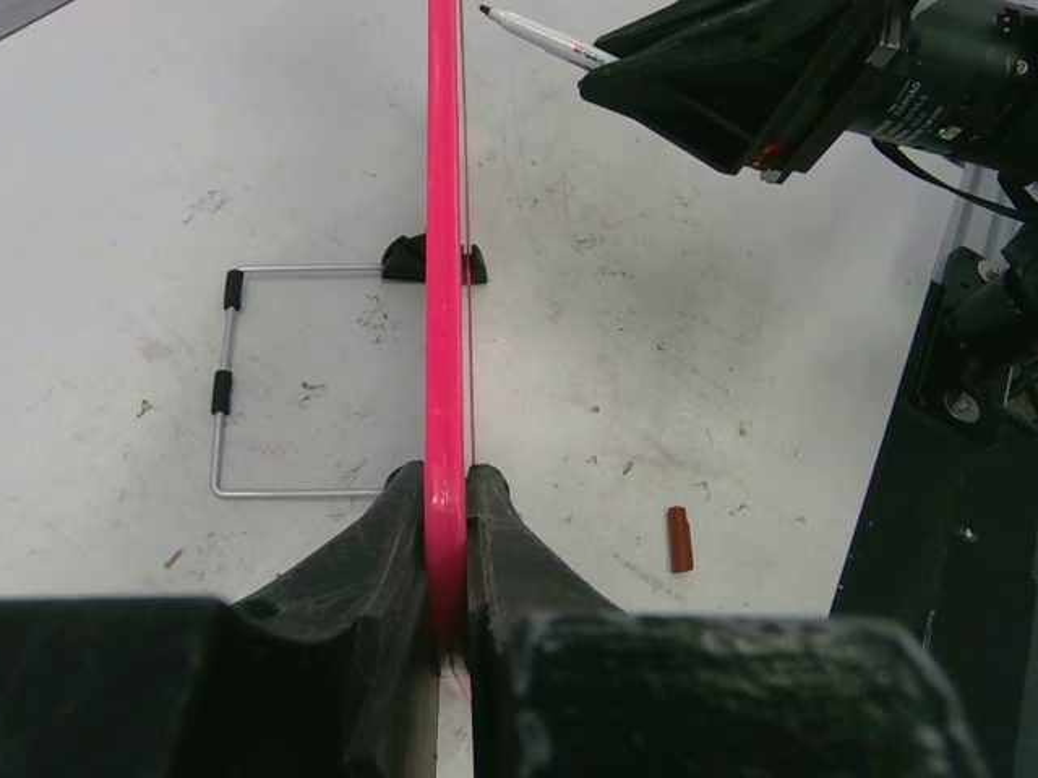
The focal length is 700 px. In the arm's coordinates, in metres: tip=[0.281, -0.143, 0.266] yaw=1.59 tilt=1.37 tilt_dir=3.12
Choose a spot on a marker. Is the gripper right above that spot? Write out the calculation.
Marker: pixel (553, 41)
Spot straight below the gripper: (361, 648)
Offset right in the image: about 0.047 m
Offset up in the image: about 0.222 m
Image right, in the arm's axes = (cos(yaw), sin(yaw)) = (cos(1.59), sin(1.59)) = (-0.019, 1.000)
Image up, in the arm's axes = (-sin(yaw), cos(yaw)) = (-1.000, -0.019)
Move = offset right * image right + offset up * image up = 0.047 * (-0.019, 1.000) + 0.222 * (-1.000, -0.019) = (-0.223, 0.043) m
Target = tip + move = (0.281, -0.143) + (-0.223, 0.043) = (0.058, -0.100) m
Length of the move = sqrt((-0.223)^2 + 0.043^2) = 0.227 m
Lined up (within 0.02 m)? 0.227 >= 0.02, so no
